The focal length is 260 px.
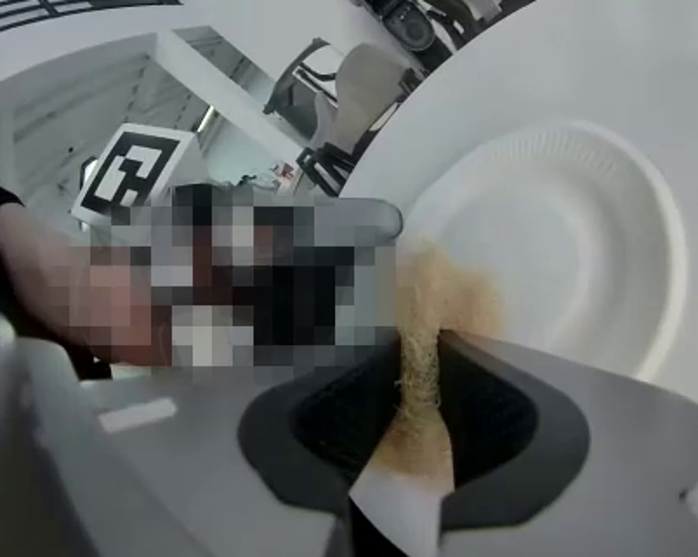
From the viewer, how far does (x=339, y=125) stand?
1013 millimetres

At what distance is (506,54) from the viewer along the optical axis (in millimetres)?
179

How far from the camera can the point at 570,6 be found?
10.4 cm

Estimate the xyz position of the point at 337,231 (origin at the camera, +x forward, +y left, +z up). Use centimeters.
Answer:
(15.3, 0.7, 2.7)

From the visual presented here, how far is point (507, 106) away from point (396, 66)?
76.3 centimetres

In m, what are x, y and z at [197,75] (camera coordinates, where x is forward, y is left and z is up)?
(1.842, 1.485, 1.644)

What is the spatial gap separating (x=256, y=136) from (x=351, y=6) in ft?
5.523

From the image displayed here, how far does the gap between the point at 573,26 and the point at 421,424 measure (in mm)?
332

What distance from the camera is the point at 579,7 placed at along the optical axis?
0.317 ft

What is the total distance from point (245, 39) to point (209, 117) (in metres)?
1.899

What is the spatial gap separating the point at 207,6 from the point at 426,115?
141.20 inches

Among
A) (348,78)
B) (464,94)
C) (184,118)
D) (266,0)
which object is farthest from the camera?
(184,118)

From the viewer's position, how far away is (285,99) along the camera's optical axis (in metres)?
1.637

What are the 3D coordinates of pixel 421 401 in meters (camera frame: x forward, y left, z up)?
(0.113, -0.029, -0.055)

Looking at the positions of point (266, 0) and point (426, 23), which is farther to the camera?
point (266, 0)

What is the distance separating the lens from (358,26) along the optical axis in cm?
196.8

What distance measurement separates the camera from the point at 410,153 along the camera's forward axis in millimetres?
289

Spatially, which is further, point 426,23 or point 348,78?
point 426,23

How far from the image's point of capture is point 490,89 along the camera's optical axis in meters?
0.194

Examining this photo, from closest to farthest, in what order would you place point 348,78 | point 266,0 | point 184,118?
1. point 348,78
2. point 266,0
3. point 184,118

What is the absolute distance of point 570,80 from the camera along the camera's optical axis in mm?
117

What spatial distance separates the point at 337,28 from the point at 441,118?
297.1 centimetres

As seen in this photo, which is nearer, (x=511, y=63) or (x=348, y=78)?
(x=511, y=63)
